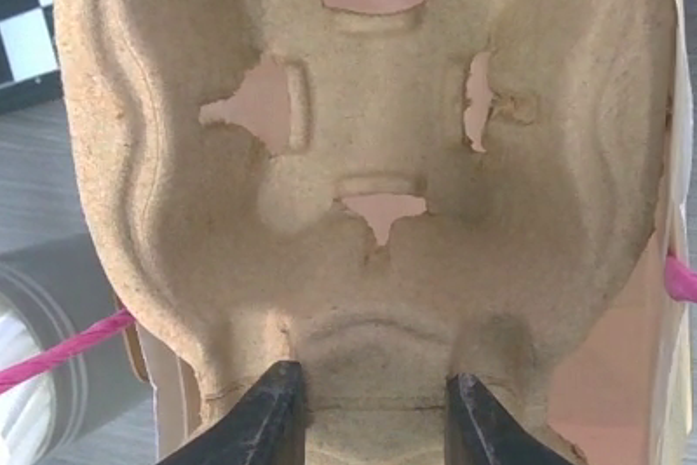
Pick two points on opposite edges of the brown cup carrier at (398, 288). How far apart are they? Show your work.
Real size ≈ 9.4 cm
Edge pixels: (115, 288), (621, 288)
Size in pixels = 621 − 115 = 506 px
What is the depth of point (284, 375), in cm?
14.0
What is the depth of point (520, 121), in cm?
15.1
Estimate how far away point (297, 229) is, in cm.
16.5
